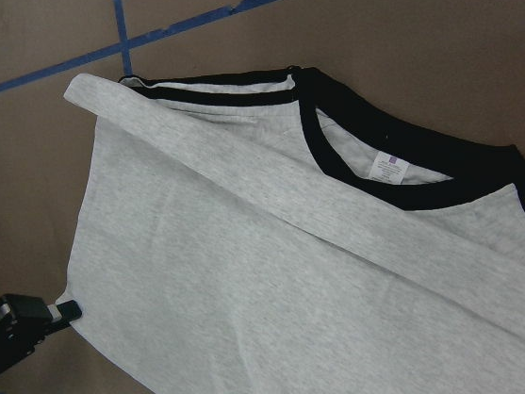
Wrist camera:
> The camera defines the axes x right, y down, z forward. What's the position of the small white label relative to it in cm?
10.7, -2.2, 34.9
